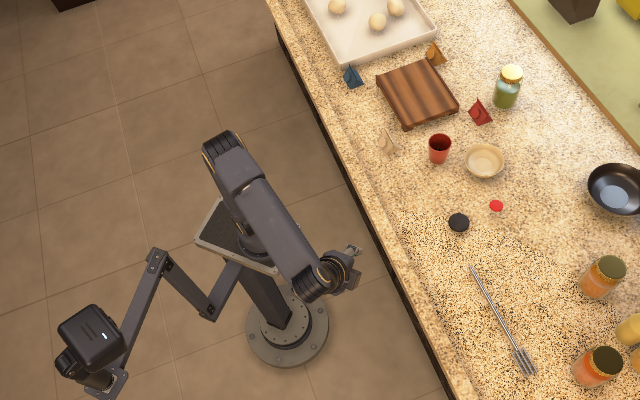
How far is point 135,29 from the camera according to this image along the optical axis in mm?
3339

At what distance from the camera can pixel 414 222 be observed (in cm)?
144.0

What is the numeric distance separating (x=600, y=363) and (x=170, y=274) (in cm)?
91.0

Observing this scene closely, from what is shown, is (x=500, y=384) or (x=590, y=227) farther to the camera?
(x=590, y=227)

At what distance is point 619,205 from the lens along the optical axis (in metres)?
1.389

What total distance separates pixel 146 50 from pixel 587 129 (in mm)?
2616

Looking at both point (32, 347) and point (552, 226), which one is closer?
point (552, 226)

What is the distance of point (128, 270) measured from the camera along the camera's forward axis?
2511 millimetres

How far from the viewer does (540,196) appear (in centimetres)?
143.5

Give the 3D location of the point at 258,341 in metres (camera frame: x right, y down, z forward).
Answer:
(-0.261, 0.600, 2.226)

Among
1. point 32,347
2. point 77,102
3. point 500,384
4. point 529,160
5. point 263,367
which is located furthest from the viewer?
point 77,102

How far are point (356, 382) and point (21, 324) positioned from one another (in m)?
1.570

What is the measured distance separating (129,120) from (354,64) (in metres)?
1.725

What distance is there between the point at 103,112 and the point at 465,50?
7.089ft

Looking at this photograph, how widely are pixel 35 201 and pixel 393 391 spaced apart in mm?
2059

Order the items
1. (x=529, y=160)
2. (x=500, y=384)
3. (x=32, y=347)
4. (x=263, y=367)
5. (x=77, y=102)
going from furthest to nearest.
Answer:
(x=77, y=102) → (x=32, y=347) → (x=263, y=367) → (x=529, y=160) → (x=500, y=384)

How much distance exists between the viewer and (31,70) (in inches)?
128.48

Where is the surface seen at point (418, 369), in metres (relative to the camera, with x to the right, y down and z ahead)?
(0.402, 0.691, 2.142)

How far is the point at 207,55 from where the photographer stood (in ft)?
10.347

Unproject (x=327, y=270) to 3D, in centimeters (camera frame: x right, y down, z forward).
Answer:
(1.3, 12.0, 89.6)

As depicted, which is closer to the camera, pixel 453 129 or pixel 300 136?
pixel 453 129

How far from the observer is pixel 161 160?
2809 millimetres

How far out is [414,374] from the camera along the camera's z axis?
2134 mm
